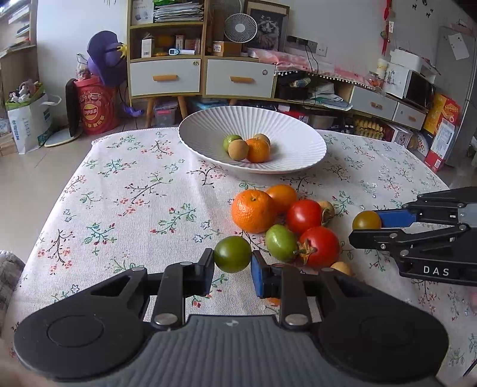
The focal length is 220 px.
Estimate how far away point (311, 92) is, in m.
1.120
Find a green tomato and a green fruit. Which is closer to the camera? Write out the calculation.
Green tomato: at (232, 253), depth ~ 14.5 cm
Green fruit: at (280, 241), depth ~ 18.1 cm
Compare the depths: 14.5 < 18.1
Answer: green tomato
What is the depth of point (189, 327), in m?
0.053
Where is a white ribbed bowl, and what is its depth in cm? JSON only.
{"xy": [298, 147], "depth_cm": 30.8}
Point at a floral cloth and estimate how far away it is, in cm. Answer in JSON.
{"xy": [141, 202], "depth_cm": 23.2}
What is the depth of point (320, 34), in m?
1.073
